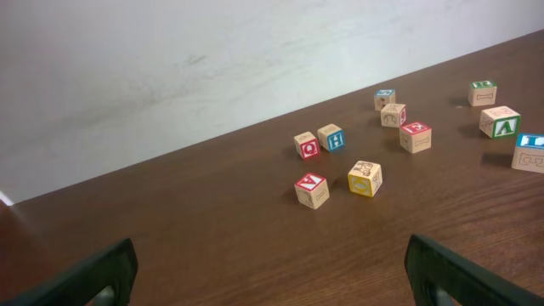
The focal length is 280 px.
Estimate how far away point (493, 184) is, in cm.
30.7
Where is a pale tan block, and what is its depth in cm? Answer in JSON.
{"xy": [310, 186], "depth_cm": 34.2}
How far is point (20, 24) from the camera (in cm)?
47.7
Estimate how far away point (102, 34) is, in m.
0.502
